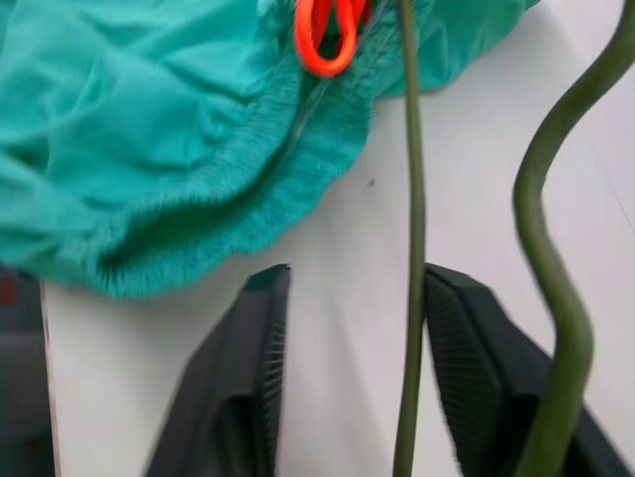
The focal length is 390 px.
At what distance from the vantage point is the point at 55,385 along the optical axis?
0.140m

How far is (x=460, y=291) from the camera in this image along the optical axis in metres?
0.076

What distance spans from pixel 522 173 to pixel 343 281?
4.89 inches

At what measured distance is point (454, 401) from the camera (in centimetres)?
7.4

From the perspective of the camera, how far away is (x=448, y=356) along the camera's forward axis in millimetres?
78

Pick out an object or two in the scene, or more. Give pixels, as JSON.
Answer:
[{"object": "wire hanger", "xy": [413, 248]}]

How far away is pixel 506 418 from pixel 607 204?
306mm

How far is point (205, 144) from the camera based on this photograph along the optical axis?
13.6 centimetres

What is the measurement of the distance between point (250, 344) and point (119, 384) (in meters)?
0.104

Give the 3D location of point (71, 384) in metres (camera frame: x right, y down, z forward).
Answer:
(-0.088, 0.054, 0.141)

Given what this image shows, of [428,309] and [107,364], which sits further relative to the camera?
[107,364]

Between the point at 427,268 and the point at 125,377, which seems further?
the point at 125,377

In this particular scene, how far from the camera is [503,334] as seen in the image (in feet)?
0.219

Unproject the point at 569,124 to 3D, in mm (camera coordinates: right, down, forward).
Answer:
(41, -18, 61)

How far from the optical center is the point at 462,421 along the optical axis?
7.1 cm

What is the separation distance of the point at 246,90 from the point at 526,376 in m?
0.121

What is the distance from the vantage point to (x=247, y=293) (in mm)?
79

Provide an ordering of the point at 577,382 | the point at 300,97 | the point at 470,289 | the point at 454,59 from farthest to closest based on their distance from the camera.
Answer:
the point at 454,59 → the point at 300,97 → the point at 470,289 → the point at 577,382
